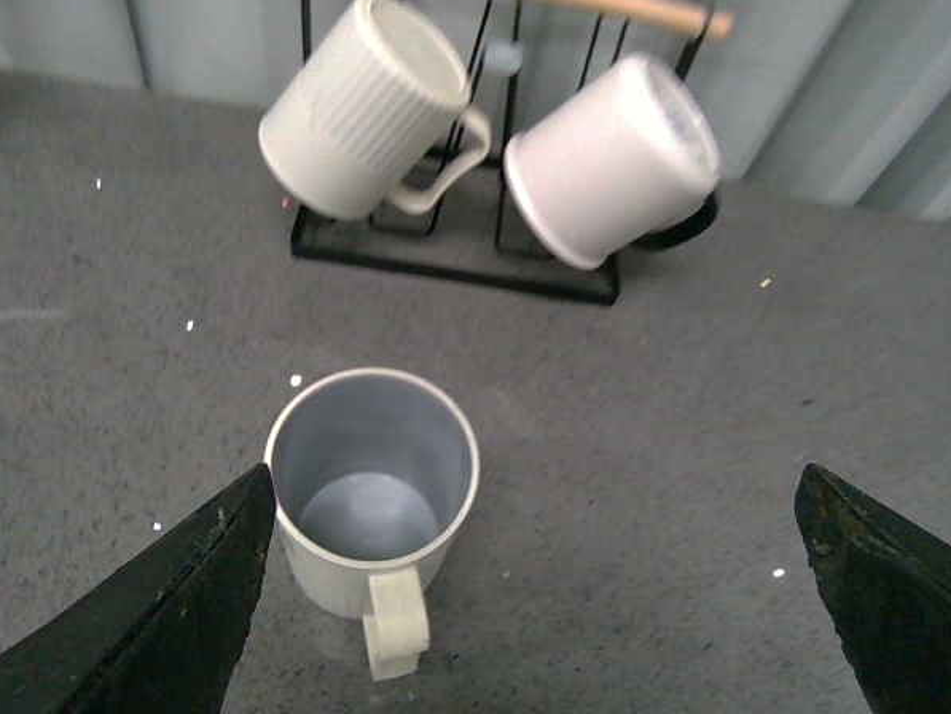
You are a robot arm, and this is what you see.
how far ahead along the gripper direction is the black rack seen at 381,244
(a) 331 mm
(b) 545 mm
(a)
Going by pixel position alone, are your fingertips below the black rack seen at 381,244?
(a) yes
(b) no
(a)
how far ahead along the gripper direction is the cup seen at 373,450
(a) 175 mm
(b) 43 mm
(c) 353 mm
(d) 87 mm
(a)
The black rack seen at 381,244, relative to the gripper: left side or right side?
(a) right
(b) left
(b)
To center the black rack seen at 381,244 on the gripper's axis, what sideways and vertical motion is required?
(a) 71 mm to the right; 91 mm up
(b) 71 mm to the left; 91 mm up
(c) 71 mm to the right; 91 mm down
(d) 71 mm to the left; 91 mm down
(d)
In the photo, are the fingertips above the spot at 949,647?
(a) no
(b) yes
(b)
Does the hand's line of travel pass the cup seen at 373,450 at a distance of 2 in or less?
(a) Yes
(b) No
(b)
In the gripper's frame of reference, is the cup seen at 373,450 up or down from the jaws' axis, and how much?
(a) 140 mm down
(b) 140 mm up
(a)
